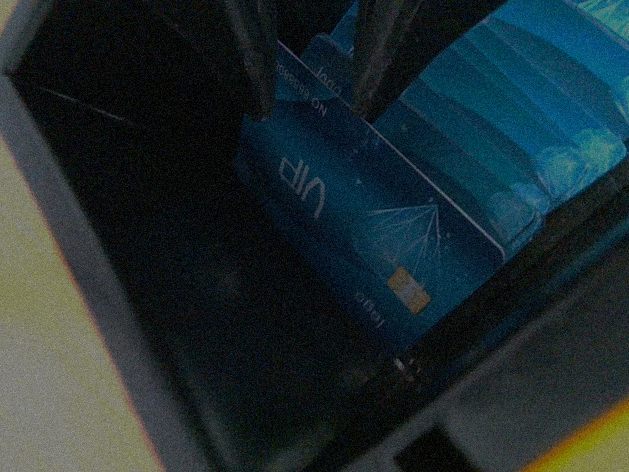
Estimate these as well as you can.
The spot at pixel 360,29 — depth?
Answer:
8.5 centimetres
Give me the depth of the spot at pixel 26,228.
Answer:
21.8 centimetres
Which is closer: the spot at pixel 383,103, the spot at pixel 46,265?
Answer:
the spot at pixel 383,103
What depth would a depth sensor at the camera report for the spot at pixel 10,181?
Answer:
23.0 centimetres
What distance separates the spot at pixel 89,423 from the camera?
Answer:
18.0 centimetres
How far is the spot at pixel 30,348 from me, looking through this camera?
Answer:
20.6 centimetres
